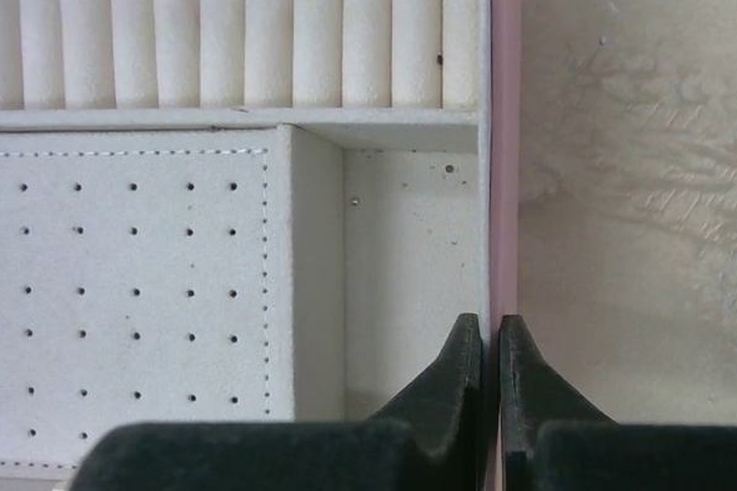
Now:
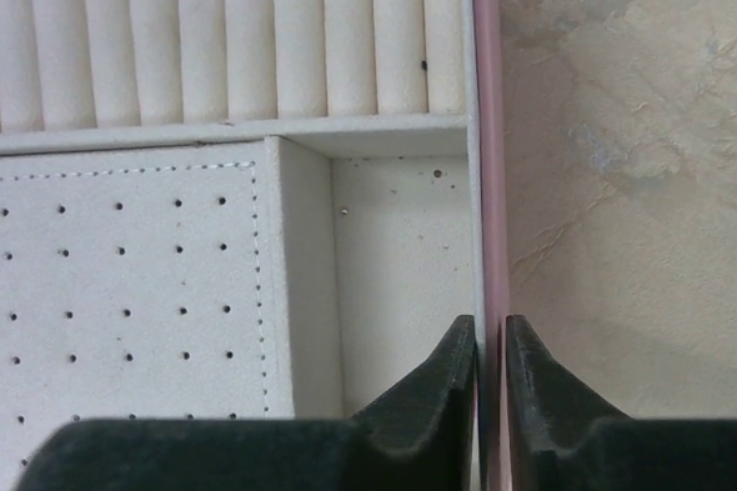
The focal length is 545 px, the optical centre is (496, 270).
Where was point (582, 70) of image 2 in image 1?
hidden
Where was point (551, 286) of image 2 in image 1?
hidden
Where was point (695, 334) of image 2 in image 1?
[597, 349]
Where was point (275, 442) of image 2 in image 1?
on the gripper
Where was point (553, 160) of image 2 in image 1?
hidden
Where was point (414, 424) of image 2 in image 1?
on the gripper
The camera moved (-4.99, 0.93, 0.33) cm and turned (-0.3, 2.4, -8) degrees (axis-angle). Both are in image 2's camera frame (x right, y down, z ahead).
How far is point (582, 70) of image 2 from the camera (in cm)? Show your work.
Match in image 1: hidden, so can't triangulate
Depth by eye ≈ 20.2 cm
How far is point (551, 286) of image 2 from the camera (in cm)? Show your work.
Match in image 1: hidden, so can't triangulate
Depth by eye ≈ 20.8 cm
